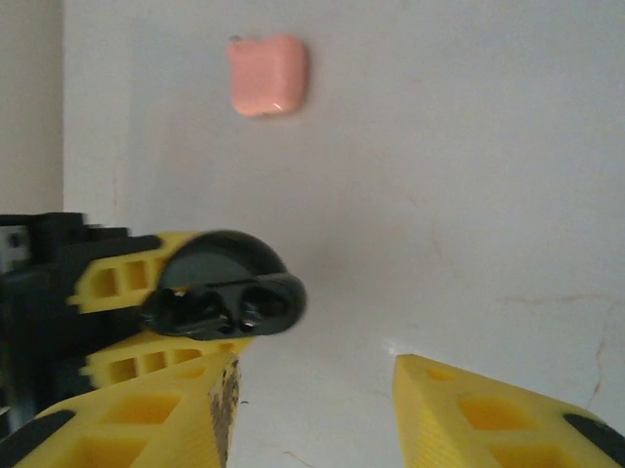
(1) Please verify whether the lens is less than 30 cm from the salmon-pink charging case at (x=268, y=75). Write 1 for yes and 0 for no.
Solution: 1
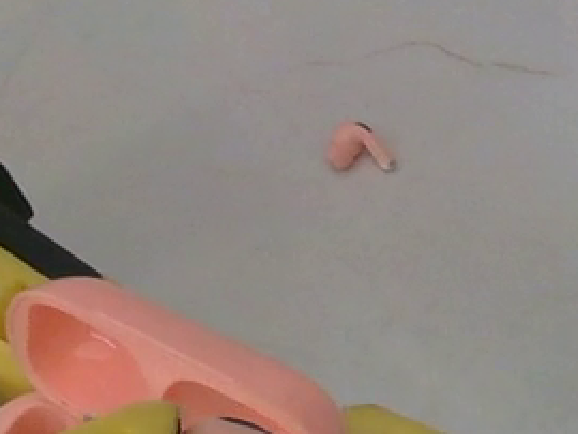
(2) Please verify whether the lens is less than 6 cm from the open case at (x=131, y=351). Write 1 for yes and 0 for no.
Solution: 0
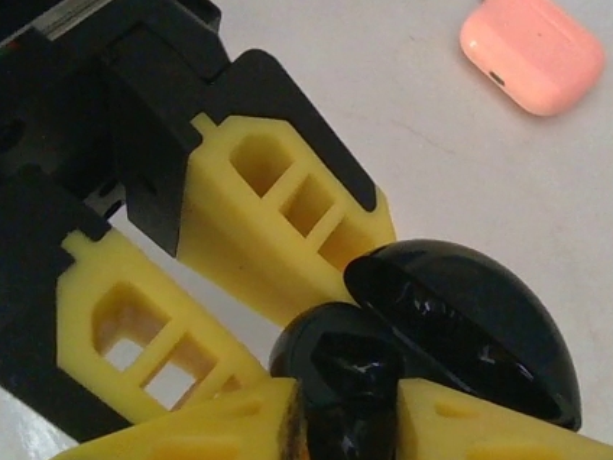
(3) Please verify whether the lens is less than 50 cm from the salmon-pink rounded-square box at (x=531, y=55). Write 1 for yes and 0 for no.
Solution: 1
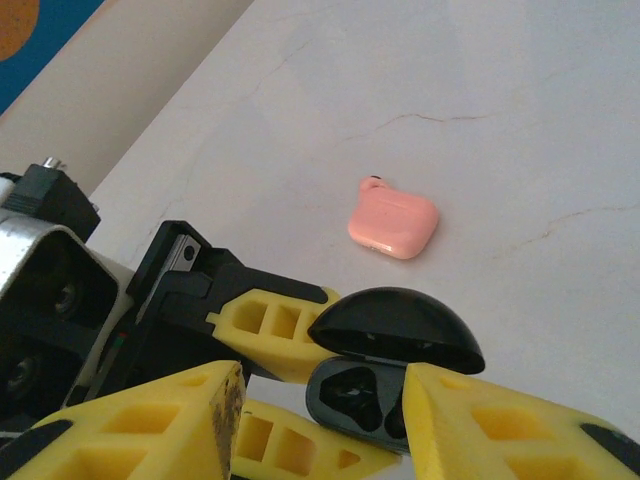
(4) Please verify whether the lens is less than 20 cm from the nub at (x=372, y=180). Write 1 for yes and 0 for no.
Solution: 0
